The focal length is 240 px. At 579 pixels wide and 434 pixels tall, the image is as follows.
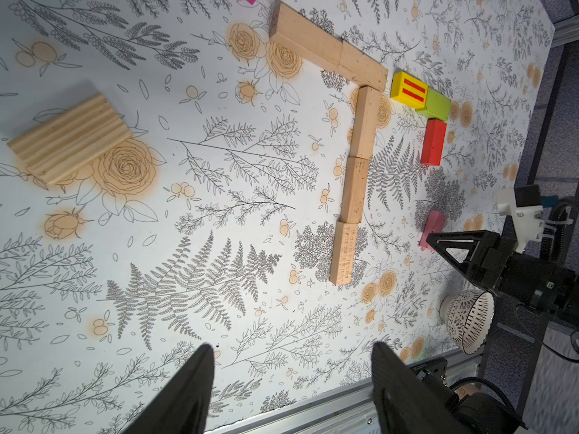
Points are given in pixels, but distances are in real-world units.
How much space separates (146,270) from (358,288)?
26.8cm

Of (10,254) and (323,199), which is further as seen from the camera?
(323,199)

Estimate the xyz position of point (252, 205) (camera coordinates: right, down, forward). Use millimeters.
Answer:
(-37, -11, 246)

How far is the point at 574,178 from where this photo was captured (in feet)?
1.774

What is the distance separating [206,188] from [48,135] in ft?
0.344

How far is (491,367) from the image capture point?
0.632 meters

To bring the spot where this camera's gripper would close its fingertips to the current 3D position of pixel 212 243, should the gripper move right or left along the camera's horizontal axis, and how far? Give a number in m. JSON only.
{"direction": "left", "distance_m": 0.073}

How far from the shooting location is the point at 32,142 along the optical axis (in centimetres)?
15.1

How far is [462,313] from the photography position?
427 millimetres

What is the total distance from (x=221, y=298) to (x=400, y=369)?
0.655 feet

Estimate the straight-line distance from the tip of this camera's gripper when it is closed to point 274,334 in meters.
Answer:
0.208

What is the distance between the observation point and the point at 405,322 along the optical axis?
42.7 centimetres

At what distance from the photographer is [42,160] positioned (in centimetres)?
15.4

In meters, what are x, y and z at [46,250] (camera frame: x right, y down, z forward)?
(-0.173, 0.022, 0.173)

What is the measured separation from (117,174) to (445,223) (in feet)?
1.602

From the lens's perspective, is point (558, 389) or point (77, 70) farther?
point (558, 389)

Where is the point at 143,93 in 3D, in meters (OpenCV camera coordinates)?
(-0.112, -0.089, 0.185)

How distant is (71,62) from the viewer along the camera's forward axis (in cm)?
16.3

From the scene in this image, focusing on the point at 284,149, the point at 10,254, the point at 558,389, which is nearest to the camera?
the point at 10,254

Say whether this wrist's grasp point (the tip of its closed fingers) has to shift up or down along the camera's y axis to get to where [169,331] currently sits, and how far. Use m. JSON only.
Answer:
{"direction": "down", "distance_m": 0.049}

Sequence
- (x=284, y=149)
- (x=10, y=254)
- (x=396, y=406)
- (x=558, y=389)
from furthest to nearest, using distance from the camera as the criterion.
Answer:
(x=558, y=389) → (x=284, y=149) → (x=10, y=254) → (x=396, y=406)

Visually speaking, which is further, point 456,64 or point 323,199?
point 456,64

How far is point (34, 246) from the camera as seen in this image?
169 millimetres

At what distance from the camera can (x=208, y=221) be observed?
0.743ft

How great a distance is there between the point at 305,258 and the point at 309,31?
22.1 centimetres

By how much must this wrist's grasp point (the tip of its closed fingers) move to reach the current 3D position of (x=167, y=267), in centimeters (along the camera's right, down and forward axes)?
(-10.8, -0.8, 11.9)

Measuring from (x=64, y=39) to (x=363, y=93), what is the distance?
26.6 centimetres
